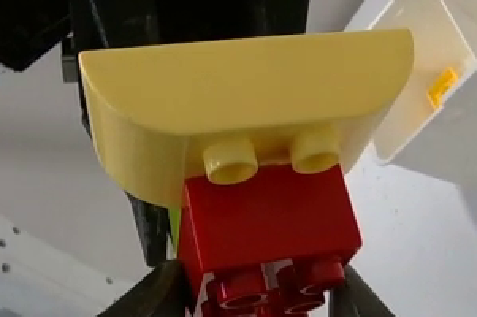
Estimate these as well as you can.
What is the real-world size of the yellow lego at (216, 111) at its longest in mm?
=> 55
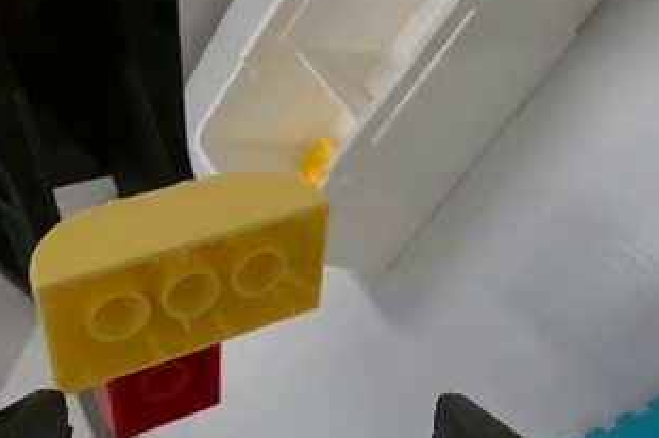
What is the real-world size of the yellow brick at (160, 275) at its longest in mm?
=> 60
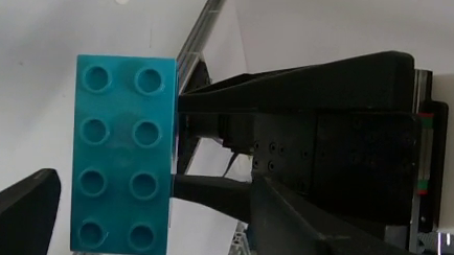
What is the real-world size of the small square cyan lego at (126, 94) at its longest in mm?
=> 62
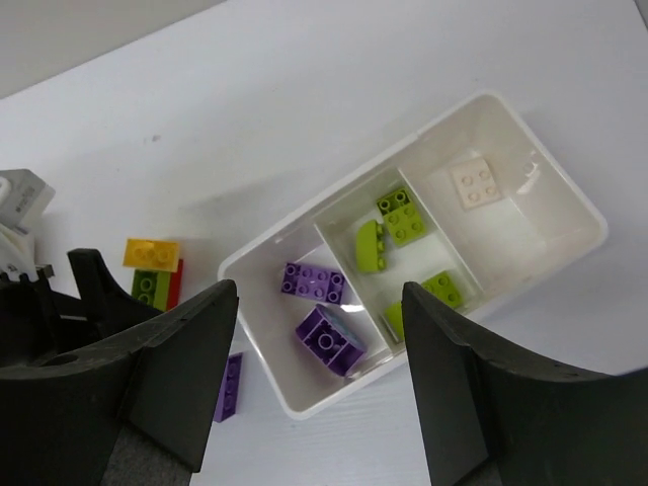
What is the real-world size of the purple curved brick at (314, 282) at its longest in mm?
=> 60
